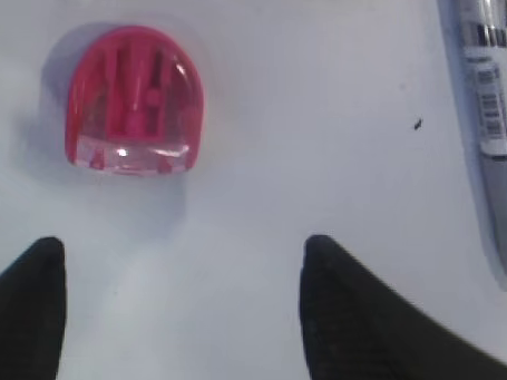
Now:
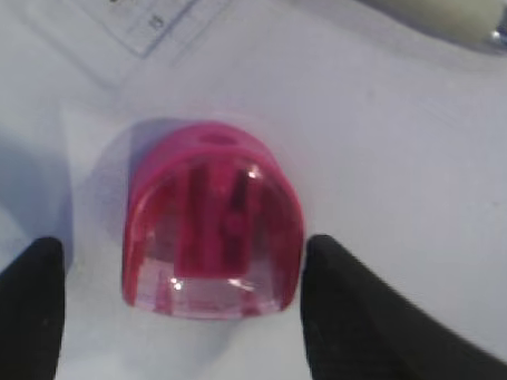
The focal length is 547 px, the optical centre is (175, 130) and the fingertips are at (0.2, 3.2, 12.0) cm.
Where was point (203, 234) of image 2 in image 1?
[127, 105]
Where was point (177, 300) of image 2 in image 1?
[109, 159]
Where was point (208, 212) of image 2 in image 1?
[131, 86]
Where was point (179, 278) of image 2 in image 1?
[110, 141]
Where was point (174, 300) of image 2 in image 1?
[106, 159]
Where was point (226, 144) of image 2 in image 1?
[145, 30]
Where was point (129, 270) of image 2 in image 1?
[71, 135]
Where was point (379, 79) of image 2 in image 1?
out of view
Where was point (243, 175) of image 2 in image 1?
[158, 56]
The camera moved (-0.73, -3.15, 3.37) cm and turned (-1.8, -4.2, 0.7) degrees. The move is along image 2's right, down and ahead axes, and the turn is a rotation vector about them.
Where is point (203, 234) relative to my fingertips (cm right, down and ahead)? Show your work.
In image 1: (127, 105)
Lens distortion: small
Corrected for the turn = (127, 105) rotated by (1.8, 4.2, -0.7) degrees = (167, 88)
Shift in y = 88 - 234 = -146 px
Pixels from centre = 88 - 130 = -42 px
Depth = (focal length · move down - pixels from centre · move ahead) / shift = (547 · (-3.15) - (-42) · 3.37) / (-146) = (-1723.05 - (-141.54)) / (-146) = -1581.51 / (-146) = 10.8 cm
Right of the camera = (x - centre x) · depth / focal length = (203 - 175) · 10.8 / 547 = 0.6 cm
Down from the camera = (y - centre y) · depth / focal length = (234 - 130) · 10.8 / 547 = 2.1 cm
Offset = (right, down, depth) - fingertips = (0.6, 2.1, 10.8) - (0.2, 3.2, 12.0) = (0.4, -1.1, -1.2) cm
Would closing now pinch that exact spot? maybe
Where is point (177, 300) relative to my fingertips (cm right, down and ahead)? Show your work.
In image 1: (109, 159)
Lens distortion: small
Corrected for the turn = (109, 159) rotated by (1.8, 4.2, -0.7) degrees = (150, 142)
Shift in y = 142 - 300 = -158 px
Pixels from centre = 142 - 130 = 12 px
Depth = (focal length · move down - pixels from centre · move ahead) / shift = (547 · (-3.15) - 12 · 3.37) / (-158) = (-1723.05 - 40.44) / (-158) = -1763.49 / (-158) = 11.2 cm
Right of the camera = (x - centre x) · depth / focal length = (177 - 175) · 11.2 / 547 = 0.0 cm
Down from the camera = (y - centre y) · depth / focal length = (300 - 130) · 11.2 / 547 = 3.5 cm
Offset = (right, down, depth) - fingertips = (0.0, 3.5, 11.2) - (0.2, 3.2, 12.0) = (-0.2, 0.3, -0.8) cm
Would closing now pinch that exact spot? yes
